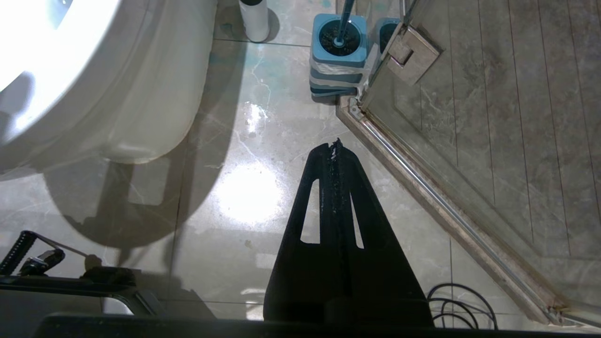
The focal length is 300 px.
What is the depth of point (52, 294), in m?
0.380
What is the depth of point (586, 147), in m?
0.344
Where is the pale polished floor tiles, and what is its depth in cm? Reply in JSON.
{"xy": [244, 197], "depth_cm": 65.0}
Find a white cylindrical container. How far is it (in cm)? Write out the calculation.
Position in the image: (253, 19)
Endpoints: (243, 21), (268, 19)
Apparent size = sqrt((268 - 243)^2 + (21 - 19)^2) = 25 px
Actual size: about 5.6 cm
Distance = focal length * actual size / apparent size = 300 * 5.6 / 25 = 67.2 cm
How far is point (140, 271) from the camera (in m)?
0.610
